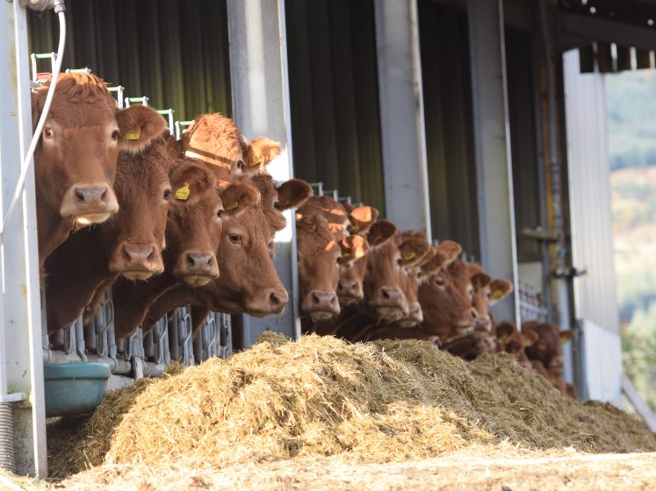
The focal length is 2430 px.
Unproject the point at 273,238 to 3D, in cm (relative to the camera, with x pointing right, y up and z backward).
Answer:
(-42, 5, -1887)

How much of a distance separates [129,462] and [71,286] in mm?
3503

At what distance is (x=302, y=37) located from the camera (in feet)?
132

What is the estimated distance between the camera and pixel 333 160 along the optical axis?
137 feet

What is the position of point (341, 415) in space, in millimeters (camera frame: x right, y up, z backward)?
(64, -831, -11877)

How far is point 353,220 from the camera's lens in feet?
79.4

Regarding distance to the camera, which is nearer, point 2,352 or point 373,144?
point 2,352

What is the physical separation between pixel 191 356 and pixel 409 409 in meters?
5.77

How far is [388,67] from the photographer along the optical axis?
1169 inches

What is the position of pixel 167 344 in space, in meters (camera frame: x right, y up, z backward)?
(-1.19, -0.73, -17.97)

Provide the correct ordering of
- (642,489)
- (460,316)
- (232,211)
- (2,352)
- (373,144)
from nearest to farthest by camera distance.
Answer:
(642,489) → (2,352) → (232,211) → (460,316) → (373,144)

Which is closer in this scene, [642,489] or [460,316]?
[642,489]

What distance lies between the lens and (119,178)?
14508 mm

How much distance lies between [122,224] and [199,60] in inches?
824

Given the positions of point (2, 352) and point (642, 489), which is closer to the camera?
point (642, 489)

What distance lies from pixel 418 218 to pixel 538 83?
21.9 m

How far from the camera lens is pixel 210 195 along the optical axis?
16612mm

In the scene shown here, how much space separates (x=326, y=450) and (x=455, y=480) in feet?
6.05

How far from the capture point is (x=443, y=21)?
49.1 meters

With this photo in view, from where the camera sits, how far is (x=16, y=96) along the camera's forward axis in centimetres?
1184

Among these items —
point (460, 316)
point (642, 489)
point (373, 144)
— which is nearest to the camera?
point (642, 489)

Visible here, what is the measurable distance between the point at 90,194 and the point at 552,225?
3906 cm

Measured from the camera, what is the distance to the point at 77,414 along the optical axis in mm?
12246
